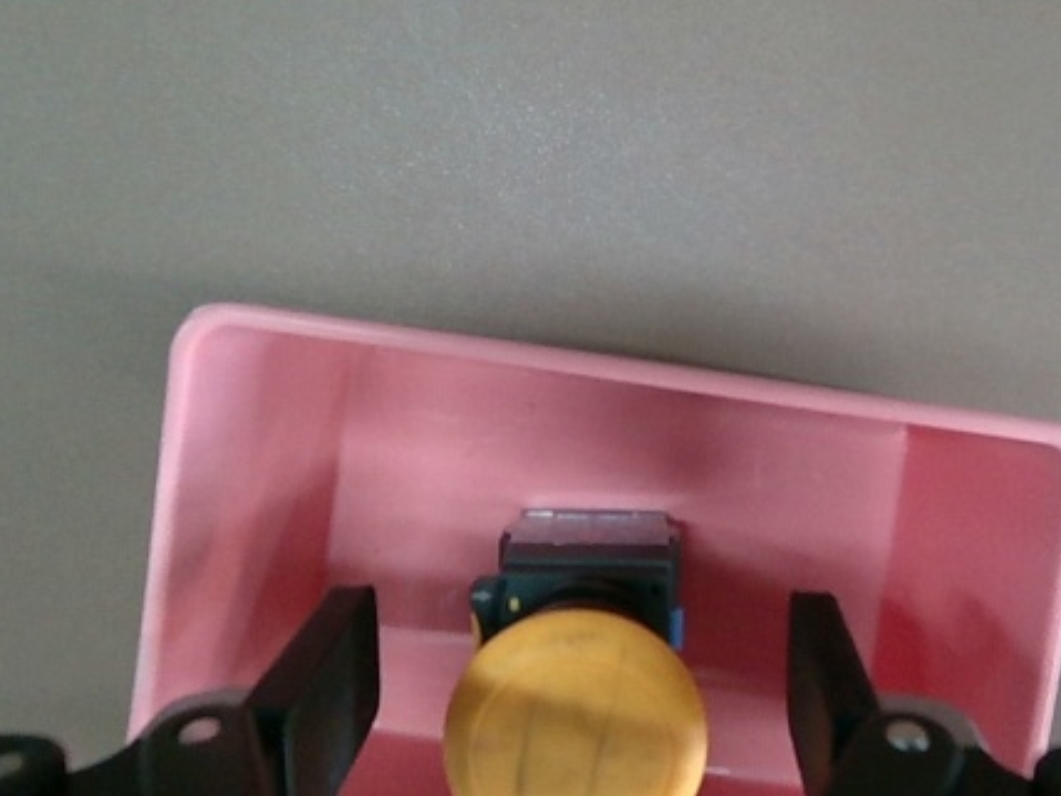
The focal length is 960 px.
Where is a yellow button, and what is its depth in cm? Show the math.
Position in the image: (578, 722)
Edge pixels: (444, 741), (705, 741)
Size in the image = 705 - 444 = 261 px
Physical size ≈ 3.7 cm
Distance = focal length * physical size / size in the image = 960 * 3.7 / 261 = 13.6 cm
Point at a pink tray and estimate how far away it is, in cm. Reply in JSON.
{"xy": [335, 450], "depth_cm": 21.1}
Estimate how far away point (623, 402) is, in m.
0.217
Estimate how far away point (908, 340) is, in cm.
22.0
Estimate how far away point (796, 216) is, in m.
0.218
